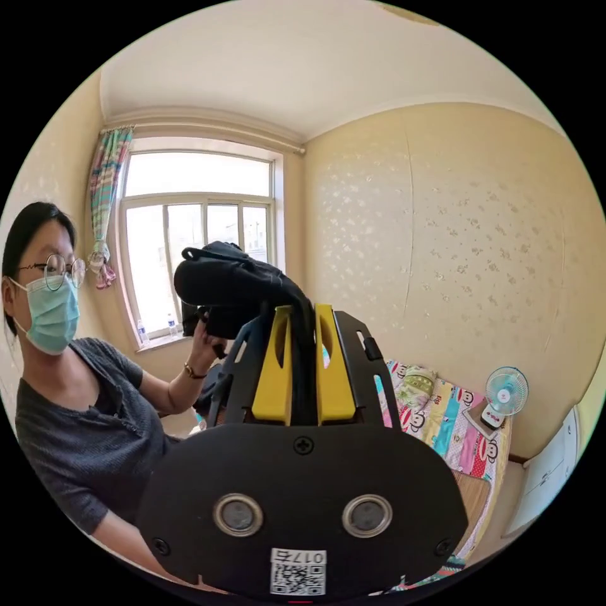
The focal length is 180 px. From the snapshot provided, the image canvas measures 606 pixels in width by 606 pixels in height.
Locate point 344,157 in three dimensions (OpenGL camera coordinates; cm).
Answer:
(56.4, 184.3, -163.4)

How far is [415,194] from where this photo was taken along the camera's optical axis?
1.220 meters

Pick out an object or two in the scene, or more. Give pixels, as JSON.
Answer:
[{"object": "black bag", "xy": [227, 281]}]

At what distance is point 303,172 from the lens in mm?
2200

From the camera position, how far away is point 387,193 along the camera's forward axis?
142.7 centimetres

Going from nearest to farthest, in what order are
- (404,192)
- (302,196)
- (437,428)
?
(437,428) → (404,192) → (302,196)

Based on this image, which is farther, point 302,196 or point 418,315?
point 302,196

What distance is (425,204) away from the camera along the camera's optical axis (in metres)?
1.177

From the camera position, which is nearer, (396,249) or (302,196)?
(396,249)

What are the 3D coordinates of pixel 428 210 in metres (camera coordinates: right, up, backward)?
(1.161, 0.881, -1.178)

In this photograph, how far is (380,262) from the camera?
169.9cm

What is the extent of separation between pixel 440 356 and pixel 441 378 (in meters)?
0.247

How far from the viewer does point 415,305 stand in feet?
4.889

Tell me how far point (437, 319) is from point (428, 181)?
4.193 ft

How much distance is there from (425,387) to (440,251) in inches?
47.53

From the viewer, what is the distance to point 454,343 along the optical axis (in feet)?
3.984

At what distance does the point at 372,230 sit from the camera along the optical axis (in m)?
1.680

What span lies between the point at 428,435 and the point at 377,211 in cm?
205.7
